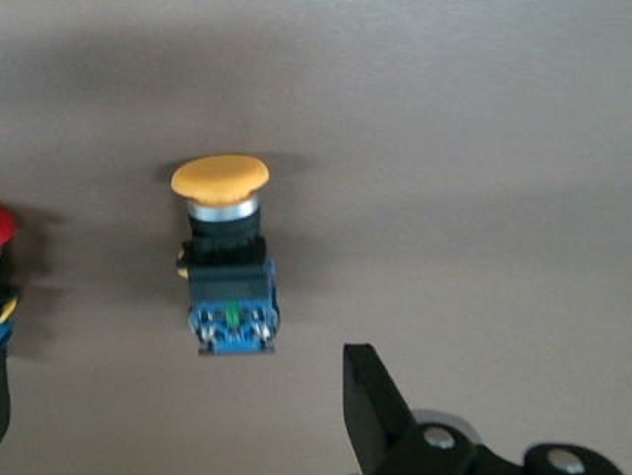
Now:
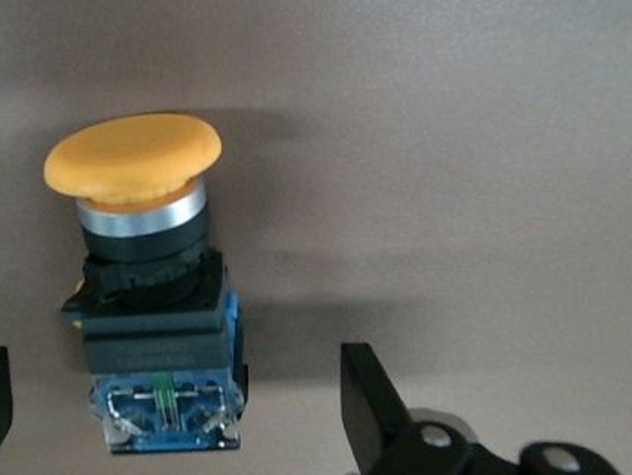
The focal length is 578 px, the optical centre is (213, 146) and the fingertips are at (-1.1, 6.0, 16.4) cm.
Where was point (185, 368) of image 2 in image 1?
[245, 298]
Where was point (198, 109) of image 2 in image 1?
[254, 152]
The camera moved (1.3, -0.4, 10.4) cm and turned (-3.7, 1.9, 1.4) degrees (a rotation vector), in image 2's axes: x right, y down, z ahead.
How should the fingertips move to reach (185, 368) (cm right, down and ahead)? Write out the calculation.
In image 1: (245, 298)
Lens distortion: small
Without the rotation = (245, 298) rotated by (3.7, -1.9, -1.4) degrees = (229, 258)
Shift in y = 258 - 368 = -110 px
Pixels from centre = 258 - 146 = 112 px
Depth = (focal length * move down - pixels from centre * move ahead) / shift = (578 * (-0.4) - 112 * 10.4) / (-110) = (-231.2 - 1164.8) / (-110) = -1396 / (-110) = 12.7 cm
Right of the camera = (x - centre x) * depth / focal length = (185 - 213) * 12.7 / 578 = -0.6 cm
Down from the camera = (y - centre y) * depth / focal length = (368 - 146) * 12.7 / 578 = 4.9 cm
Offset = (right, down, depth) - fingertips = (-0.6, 4.9, 12.7) - (-1.1, 6.0, 16.4) = (0.5, -1.1, -3.7) cm
Is that point where the fingertips would close? maybe
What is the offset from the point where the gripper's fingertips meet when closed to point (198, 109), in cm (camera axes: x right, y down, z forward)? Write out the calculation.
In image 1: (254, 152)
Lens distortion: small
Without the rotation = (254, 152) rotated by (3.7, -1.9, -1.4) degrees = (234, 114)
Shift in x = 234 - 198 = 36 px
Pixels from centre = 234 - 213 = 21 px
Depth = (focal length * move right - pixels from centre * move ahead) / shift = (578 * 1.3 - 21 * 10.4) / 36 = (751.4 - 218.4) / 36 = 533 / 36 = 14.8 cm
Right of the camera = (x - centre x) * depth / focal length = (198 - 213) * 14.8 / 578 = -0.4 cm
Down from the camera = (y - centre y) * depth / focal length = (109 - 146) * 14.8 / 578 = -0.9 cm
Offset = (right, down, depth) - fingertips = (-0.4, -0.9, 14.8) - (-1.1, 6.0, 16.4) = (0.7, -6.9, -1.6) cm
Is that point where the fingertips would close? no
